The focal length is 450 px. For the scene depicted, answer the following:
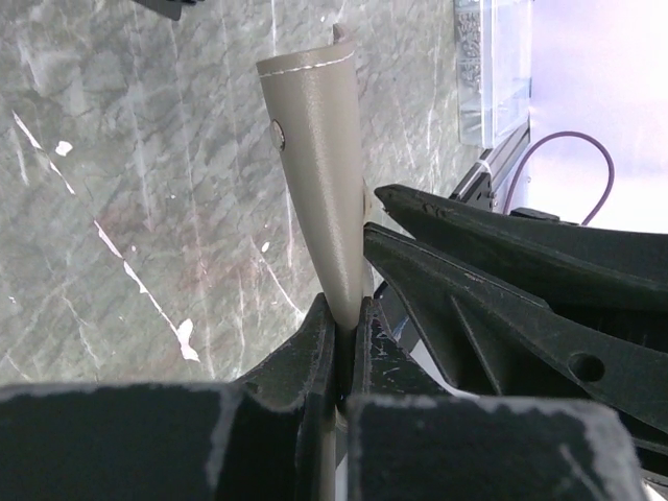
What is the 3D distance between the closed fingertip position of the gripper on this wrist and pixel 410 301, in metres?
0.021

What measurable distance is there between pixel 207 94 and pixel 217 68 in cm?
1.8

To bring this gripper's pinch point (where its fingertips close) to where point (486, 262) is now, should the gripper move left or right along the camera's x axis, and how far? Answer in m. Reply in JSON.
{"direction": "right", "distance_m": 0.045}

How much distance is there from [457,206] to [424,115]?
1.153 feet

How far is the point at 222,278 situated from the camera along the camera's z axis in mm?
309

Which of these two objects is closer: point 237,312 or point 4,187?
point 4,187

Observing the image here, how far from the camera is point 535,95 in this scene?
701mm

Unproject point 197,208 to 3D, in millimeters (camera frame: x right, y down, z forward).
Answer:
(-83, -26, 284)

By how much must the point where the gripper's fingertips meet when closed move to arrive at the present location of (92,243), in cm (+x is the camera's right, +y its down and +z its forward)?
(-13.0, -2.2, 9.1)

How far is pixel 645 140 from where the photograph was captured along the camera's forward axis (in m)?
0.633

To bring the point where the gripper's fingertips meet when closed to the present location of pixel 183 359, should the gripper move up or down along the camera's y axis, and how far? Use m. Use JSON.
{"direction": "down", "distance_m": 0.052}

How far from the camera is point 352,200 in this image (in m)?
0.106

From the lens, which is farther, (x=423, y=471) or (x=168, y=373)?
(x=168, y=373)

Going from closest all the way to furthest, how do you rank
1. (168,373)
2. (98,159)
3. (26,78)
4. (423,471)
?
(423,471)
(26,78)
(98,159)
(168,373)

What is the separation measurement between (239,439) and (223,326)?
0.960 ft

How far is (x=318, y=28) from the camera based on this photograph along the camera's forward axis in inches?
13.05

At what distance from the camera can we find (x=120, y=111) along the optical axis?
9.38 inches

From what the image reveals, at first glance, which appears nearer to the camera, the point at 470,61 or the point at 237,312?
the point at 237,312

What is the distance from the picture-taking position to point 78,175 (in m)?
0.230

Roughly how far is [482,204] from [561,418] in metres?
0.637

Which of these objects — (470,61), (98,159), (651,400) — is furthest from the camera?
(470,61)

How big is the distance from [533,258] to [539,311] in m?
0.019

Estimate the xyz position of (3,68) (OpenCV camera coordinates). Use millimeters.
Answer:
(-137, -76, 200)

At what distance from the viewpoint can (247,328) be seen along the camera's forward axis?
0.335 m

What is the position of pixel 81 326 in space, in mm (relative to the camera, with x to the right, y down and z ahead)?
(-130, 39, 245)

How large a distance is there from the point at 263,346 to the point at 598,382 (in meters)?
0.269

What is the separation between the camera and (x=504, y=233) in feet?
0.463
